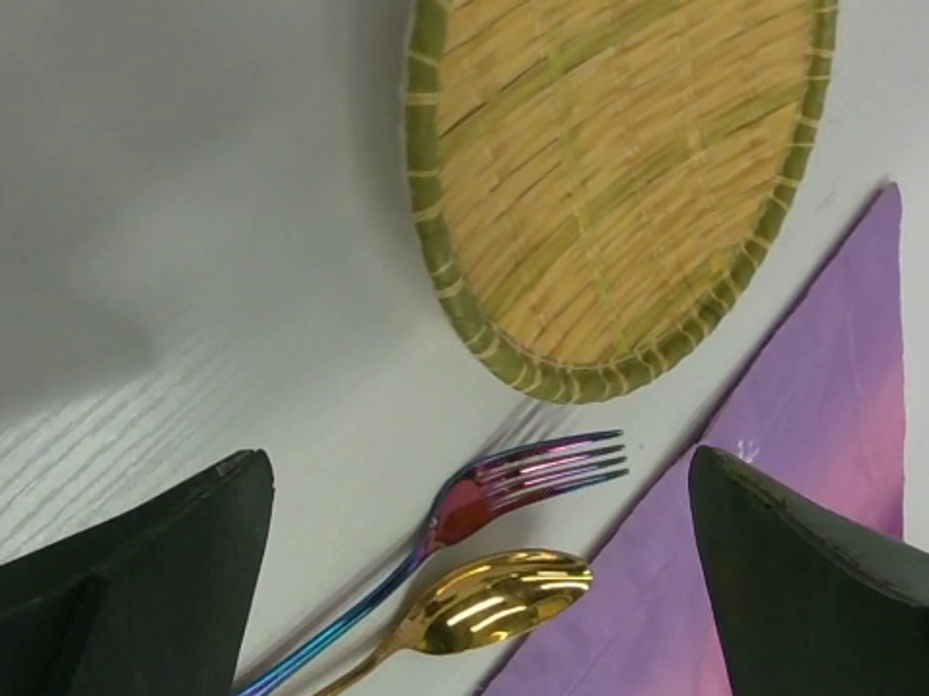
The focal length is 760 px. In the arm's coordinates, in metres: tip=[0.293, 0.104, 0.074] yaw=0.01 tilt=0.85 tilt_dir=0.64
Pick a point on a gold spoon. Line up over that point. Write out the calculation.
Gold spoon: at (504, 593)
Going straight down, the gripper lands at: (320, 378)
Offset right in the picture ≈ 0.047 m
Offset up in the picture ≈ -0.083 m
Picture right, in the arm's axes = (cos(yaw), sin(yaw)) = (cos(0.01), sin(0.01)) = (1.000, 0.010)
Picture up, in the arm's axes = (-sin(yaw), cos(yaw)) = (-0.010, 1.000)
Move = offset right × picture right + offset up × picture up = 0.047 × (1.000, 0.010) + (-0.083) × (-0.010, 1.000) = (0.048, -0.083) m
Goal = tip + move = (0.293, 0.104) + (0.048, -0.083) = (0.341, 0.021) m
Length of the move = √(0.048² + (-0.083)²) = 0.096 m
Lined up before the move (within 0.02 m)? 0.096 ≥ 0.02, so no
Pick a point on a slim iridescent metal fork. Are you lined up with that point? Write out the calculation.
Slim iridescent metal fork: at (516, 477)
Going straight down, the gripper lands at: (320, 378)
Offset right in the picture ≈ 0.065 m
Offset up in the picture ≈ -0.055 m
Picture right, in the arm's axes = (cos(yaw), sin(yaw)) = (cos(0.01), sin(0.01)) = (1.000, 0.010)
Picture up, in the arm's axes = (-sin(yaw), cos(yaw)) = (-0.010, 1.000)
Move = offset right × picture right + offset up × picture up = 0.065 × (1.000, 0.010) + (-0.055) × (-0.010, 1.000) = (0.066, -0.054) m
Goal = tip + move = (0.293, 0.104) + (0.066, -0.054) = (0.359, 0.050) m
Length of the move = √(0.066² + (-0.054)²) = 0.085 m
Lined up (within 0.02 m)? 0.085 ≥ 0.02, so no
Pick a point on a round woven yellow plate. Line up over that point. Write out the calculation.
Round woven yellow plate: at (620, 59)
Going straight down, the gripper lands at: (320, 378)
Offset right in the picture ≈ 0.097 m
Offset up in the picture ≈ 0.071 m
Picture right, in the arm's axes = (cos(yaw), sin(yaw)) = (cos(0.01), sin(0.01)) = (1.000, 0.010)
Picture up, in the arm's axes = (-sin(yaw), cos(yaw)) = (-0.010, 1.000)
Move = offset right × picture right + offset up × picture up = 0.097 × (1.000, 0.010) + 0.071 × (-0.010, 1.000) = (0.096, 0.072) m
Goal = tip + move = (0.293, 0.104) + (0.096, 0.072) = (0.389, 0.176) m
Length of the move = √(0.096² + 0.072²) = 0.120 m
Lined up before the move (within 0.02 m)? 0.120 ≥ 0.02, so no
